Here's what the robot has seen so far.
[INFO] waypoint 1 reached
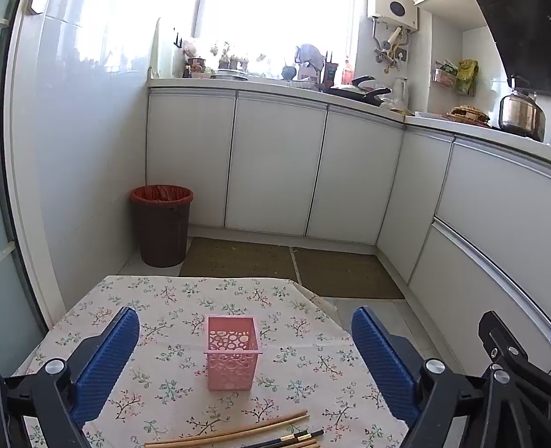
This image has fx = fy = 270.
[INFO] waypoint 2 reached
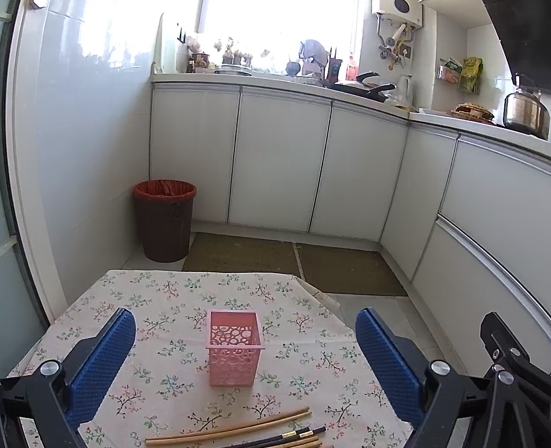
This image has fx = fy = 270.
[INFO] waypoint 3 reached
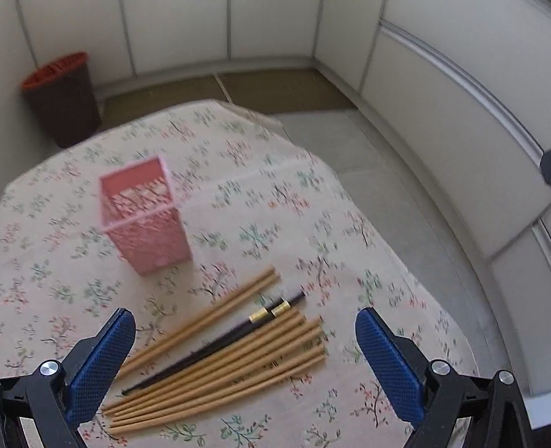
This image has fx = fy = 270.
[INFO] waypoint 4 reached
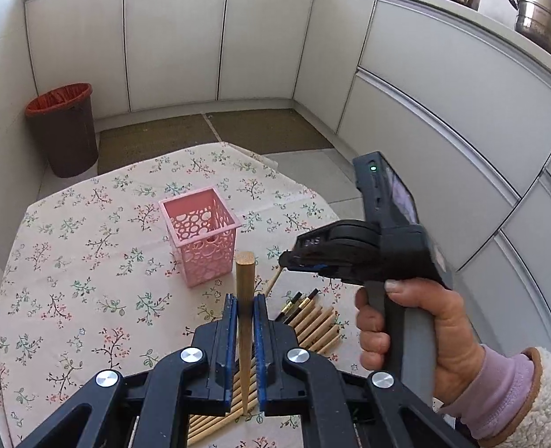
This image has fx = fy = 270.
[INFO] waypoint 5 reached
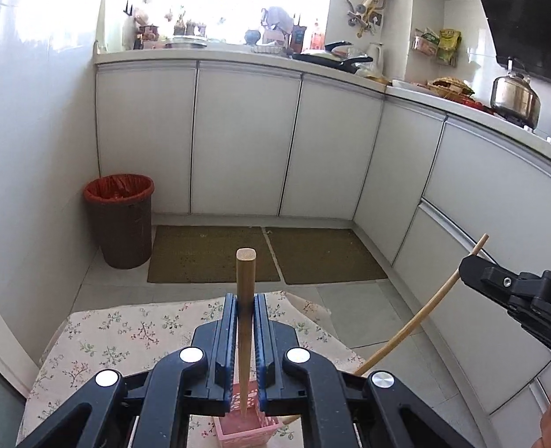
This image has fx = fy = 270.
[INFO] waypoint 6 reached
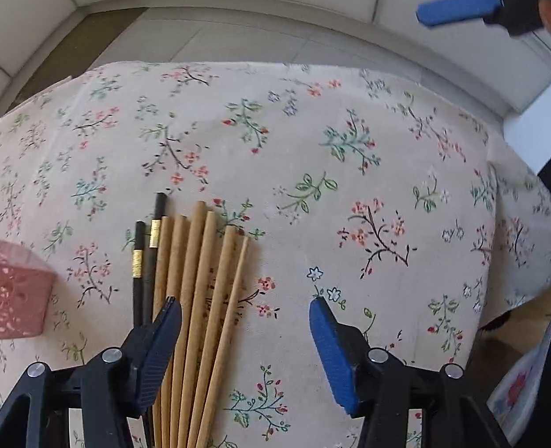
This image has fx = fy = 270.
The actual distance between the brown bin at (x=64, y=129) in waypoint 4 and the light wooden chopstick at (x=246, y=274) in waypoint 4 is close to 92.9 centimetres.
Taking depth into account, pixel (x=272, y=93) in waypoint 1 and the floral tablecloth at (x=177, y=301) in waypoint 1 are 92.9 centimetres apart.
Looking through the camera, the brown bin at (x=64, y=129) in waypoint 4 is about 65.4 centimetres away.
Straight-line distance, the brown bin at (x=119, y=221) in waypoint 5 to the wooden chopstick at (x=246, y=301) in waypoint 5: 84.8 centimetres.
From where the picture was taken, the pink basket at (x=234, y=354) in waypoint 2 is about 32.5 centimetres away.
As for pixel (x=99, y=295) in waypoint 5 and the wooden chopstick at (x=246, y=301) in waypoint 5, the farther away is pixel (x=99, y=295) in waypoint 5.
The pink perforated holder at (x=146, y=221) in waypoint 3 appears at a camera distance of 21.7 centimetres.
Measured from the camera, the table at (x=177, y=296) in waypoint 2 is 51.9 centimetres away.
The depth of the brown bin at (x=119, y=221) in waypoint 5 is 79.5 centimetres.
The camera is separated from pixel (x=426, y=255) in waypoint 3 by 66.1 centimetres.
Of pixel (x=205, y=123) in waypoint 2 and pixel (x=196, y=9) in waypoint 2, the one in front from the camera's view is pixel (x=205, y=123) in waypoint 2.
